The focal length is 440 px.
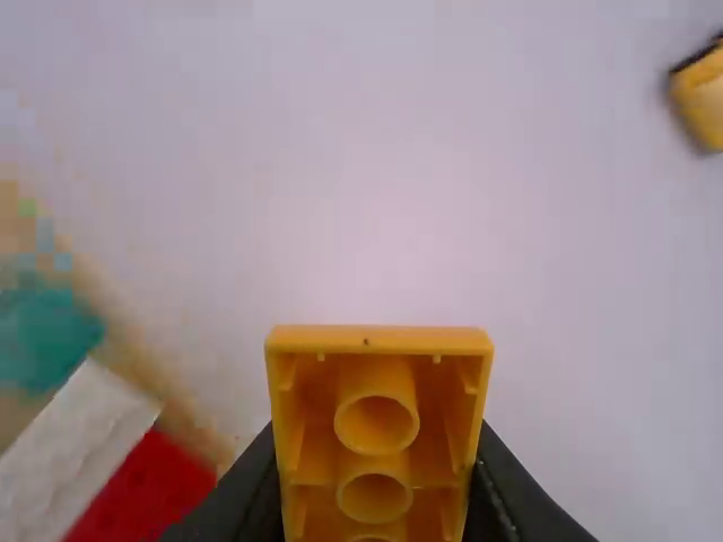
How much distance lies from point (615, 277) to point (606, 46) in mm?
139

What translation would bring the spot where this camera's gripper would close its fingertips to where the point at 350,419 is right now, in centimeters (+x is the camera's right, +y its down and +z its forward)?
(-0.4, -0.9, -1.8)

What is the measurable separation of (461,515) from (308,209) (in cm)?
15.2

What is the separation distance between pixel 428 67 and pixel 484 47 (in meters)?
0.037

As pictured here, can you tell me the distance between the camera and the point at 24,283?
16.4 centimetres

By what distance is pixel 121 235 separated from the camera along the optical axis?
18.0 centimetres

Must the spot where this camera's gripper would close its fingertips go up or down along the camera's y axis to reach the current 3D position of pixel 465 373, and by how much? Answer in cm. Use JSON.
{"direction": "up", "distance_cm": 1.8}

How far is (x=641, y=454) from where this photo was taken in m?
0.246

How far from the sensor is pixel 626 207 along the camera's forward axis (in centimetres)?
25.8

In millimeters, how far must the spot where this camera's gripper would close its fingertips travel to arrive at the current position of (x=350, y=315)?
112

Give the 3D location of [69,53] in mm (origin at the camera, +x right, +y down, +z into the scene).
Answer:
(-124, -91, 180)

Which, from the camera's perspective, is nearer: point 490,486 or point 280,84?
point 490,486

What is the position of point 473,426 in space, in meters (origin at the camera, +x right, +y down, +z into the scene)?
(0.017, 0.024, 0.071)

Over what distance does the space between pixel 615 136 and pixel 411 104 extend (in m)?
0.129

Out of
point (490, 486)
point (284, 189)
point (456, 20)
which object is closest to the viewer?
point (490, 486)

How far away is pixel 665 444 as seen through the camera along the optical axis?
0.252 m

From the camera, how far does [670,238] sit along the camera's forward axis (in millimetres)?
265

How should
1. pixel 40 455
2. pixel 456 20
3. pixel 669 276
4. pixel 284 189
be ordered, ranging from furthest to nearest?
1. pixel 669 276
2. pixel 456 20
3. pixel 284 189
4. pixel 40 455

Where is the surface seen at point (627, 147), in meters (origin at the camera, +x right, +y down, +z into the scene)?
(0.153, -0.077, 0.261)

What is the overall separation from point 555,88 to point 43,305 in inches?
10.64

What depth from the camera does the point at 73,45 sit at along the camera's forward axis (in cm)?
18.1

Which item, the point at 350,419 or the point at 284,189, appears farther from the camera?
the point at 284,189

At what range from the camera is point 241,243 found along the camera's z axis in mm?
194

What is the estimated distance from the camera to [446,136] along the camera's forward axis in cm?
22.7

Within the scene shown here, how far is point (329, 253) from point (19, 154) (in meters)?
0.129

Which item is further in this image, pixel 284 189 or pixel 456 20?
pixel 456 20

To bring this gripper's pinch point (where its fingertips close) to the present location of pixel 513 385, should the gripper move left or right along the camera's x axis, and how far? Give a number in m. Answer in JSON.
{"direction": "right", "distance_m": 0.073}
